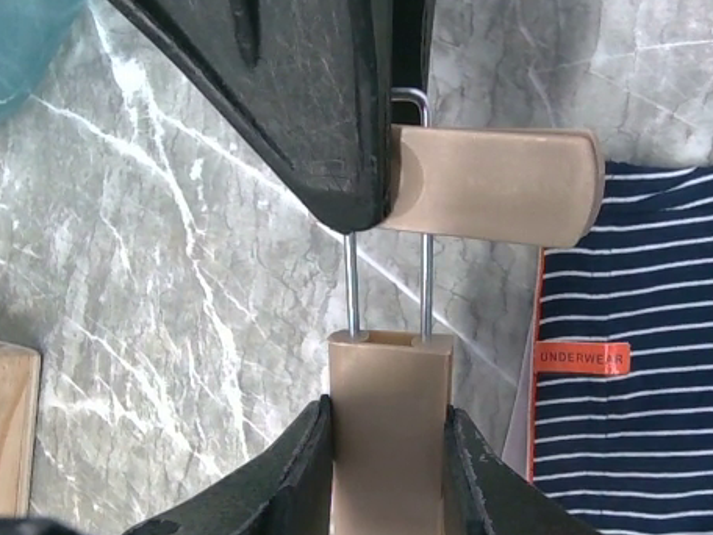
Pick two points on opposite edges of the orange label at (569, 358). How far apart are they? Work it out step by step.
Physical span ~ 2.9 cm
Endpoints: (533, 357), (629, 360)
Span in pixels = sqrt((629 - 533)**2 + (360 - 357)**2) = 96 px
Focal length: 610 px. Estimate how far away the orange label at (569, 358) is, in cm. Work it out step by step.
Distance from the camera = focal length * physical span / span in pixels = 610 * 2.9 / 96 = 18.4 cm
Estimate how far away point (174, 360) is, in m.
0.251
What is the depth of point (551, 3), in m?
0.200
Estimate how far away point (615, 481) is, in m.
0.192
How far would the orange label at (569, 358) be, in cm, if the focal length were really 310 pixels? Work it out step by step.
Distance from the camera = focal length * physical span / span in pixels = 310 * 2.9 / 96 = 9.4 cm
